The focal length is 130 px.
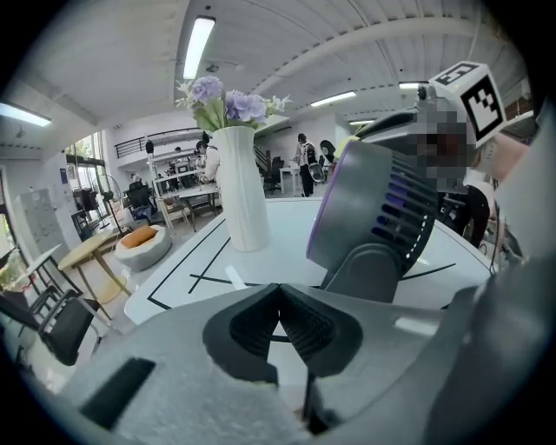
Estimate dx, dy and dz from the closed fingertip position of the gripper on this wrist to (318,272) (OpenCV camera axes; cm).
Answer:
(6.1, 3.8, 9.7)

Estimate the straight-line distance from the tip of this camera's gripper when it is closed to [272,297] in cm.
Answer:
2.4

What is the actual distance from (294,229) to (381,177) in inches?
11.07

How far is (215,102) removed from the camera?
0.491 ft

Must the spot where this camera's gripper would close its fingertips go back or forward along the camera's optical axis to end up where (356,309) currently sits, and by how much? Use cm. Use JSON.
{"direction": "back", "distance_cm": 5.6}

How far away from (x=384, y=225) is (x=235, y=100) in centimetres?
24.9

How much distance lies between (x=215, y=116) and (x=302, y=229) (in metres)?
0.31

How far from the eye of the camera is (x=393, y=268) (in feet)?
0.21

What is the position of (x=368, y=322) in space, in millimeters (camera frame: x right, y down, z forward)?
(41, 47, 43)

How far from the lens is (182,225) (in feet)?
7.77

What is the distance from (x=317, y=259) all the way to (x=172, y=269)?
295 mm

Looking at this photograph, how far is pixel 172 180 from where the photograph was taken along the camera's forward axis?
7.671 ft

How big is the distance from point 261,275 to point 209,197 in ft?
8.54

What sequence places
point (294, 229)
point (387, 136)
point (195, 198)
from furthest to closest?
point (195, 198), point (294, 229), point (387, 136)

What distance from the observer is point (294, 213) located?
452 millimetres

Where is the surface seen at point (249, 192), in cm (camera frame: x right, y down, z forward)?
(-5.2, -4.8, 23.7)

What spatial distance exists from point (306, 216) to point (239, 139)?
295 millimetres

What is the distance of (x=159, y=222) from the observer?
222.3cm

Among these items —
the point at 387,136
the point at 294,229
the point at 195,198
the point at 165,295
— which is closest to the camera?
the point at 387,136

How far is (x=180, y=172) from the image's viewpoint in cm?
239.8

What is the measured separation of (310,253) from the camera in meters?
0.11

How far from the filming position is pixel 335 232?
88mm

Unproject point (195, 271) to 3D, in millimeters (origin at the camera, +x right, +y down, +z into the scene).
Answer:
(-164, 106, 225)

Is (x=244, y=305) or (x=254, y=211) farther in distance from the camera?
(x=254, y=211)

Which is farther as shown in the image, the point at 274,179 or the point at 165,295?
the point at 274,179

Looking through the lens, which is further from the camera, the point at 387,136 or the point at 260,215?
the point at 260,215

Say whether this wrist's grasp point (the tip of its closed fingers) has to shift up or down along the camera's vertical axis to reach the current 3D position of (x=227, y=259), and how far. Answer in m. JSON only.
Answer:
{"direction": "down", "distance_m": 0.032}
